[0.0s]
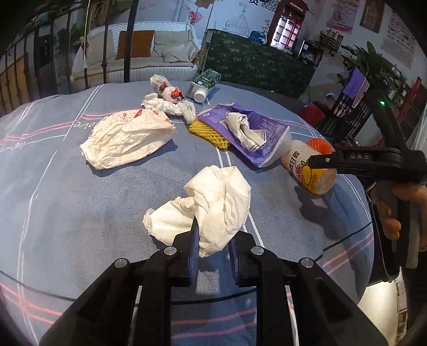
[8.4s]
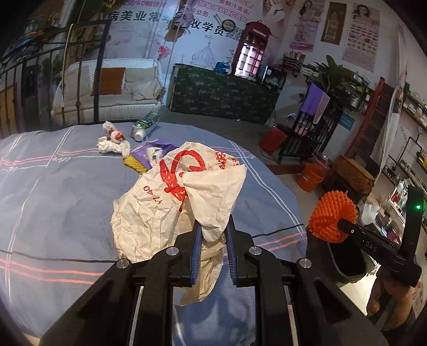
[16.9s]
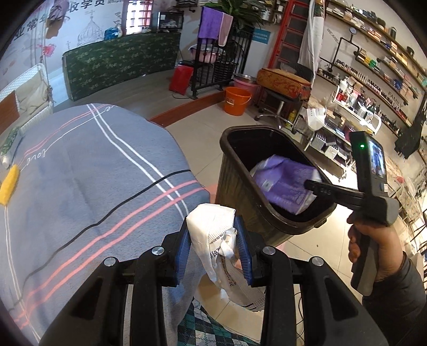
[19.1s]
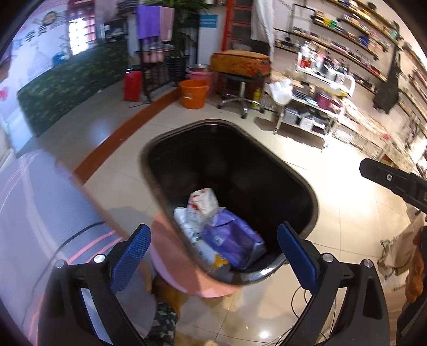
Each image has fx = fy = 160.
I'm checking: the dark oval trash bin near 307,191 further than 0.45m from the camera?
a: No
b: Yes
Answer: a
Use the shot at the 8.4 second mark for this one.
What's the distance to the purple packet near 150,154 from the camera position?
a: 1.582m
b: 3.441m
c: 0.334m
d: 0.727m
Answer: c
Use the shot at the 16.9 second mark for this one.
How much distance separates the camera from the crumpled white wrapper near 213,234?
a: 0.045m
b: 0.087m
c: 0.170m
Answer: b
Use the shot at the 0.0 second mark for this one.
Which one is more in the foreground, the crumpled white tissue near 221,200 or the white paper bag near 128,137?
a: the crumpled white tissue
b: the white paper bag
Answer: a
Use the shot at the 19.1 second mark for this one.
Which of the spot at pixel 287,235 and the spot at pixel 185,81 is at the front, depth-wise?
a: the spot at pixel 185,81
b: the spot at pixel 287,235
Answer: b
